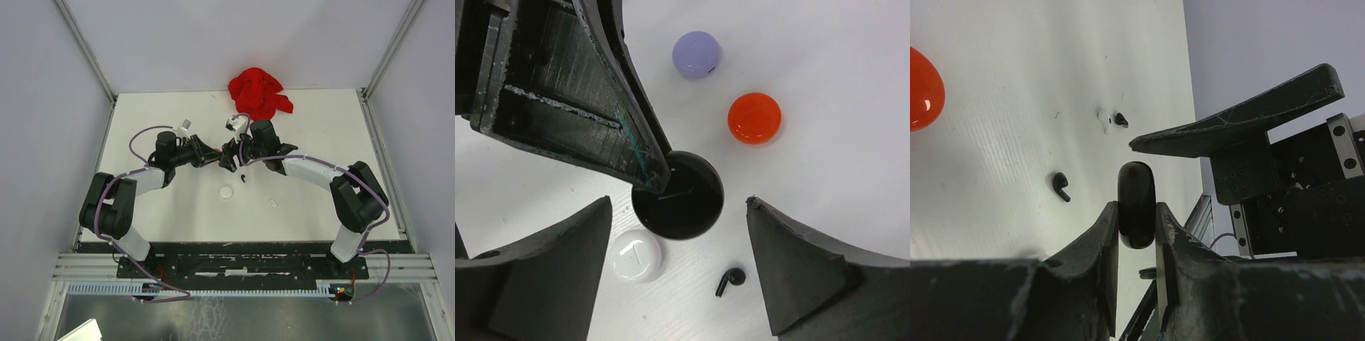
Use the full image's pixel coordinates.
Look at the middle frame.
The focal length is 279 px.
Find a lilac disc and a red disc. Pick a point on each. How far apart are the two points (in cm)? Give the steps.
Lilac disc: at (696, 54), depth ≈ 27.6 cm
Red disc: at (753, 117), depth ≈ 25.1 cm
Offset in the image plane ≈ 8.4 cm
Depth offset = 27.6 - 25.1 = 2.5 cm
Total distance = √(offset in the image plane² + depth offset²) = √(8.4² + 2.5²) = 8.8 cm
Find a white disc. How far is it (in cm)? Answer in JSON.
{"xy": [637, 256], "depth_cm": 25.2}
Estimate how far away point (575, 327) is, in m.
0.098
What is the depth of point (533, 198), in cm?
30.8
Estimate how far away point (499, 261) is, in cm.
6.4
